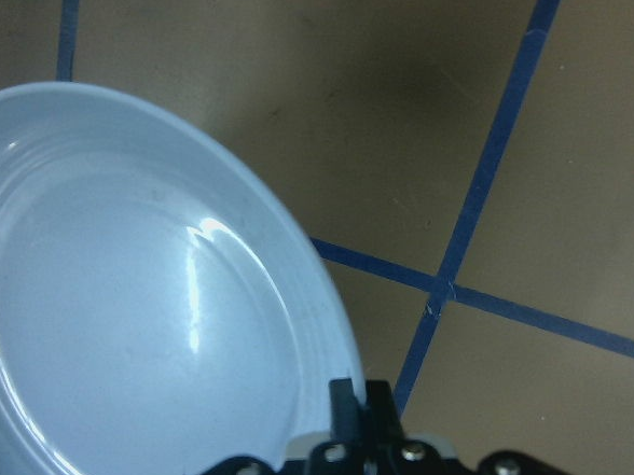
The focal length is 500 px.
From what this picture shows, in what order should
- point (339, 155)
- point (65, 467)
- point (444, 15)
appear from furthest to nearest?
1. point (339, 155)
2. point (444, 15)
3. point (65, 467)

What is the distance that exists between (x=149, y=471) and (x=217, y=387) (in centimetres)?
4.4

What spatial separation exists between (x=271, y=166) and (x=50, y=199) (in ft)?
0.409

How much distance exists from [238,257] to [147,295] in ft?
0.118

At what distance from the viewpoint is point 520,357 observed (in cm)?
27.4

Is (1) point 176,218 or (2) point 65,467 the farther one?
(2) point 65,467

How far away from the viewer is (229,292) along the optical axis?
173mm

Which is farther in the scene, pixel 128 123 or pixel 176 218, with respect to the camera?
pixel 176 218

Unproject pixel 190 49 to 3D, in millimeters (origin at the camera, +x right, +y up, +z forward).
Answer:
(-67, 100, 265)

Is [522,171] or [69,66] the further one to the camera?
[69,66]

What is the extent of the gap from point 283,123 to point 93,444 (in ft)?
0.563

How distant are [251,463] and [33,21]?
280 mm

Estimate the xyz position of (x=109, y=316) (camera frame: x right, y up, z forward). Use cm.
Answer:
(-7.4, -2.8, 18.0)

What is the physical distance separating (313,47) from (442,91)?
0.068 metres

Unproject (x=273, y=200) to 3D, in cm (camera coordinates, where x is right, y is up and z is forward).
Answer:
(-1.4, 1.2, 15.7)

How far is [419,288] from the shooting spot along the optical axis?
0.274 meters

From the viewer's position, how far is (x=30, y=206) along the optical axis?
0.570 feet

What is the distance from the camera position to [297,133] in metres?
0.266

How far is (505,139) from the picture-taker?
246 mm

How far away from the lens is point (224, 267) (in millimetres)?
172

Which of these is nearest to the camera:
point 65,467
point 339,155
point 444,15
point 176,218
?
point 176,218

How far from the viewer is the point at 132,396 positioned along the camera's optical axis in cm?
18.3

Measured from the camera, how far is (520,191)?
251 mm
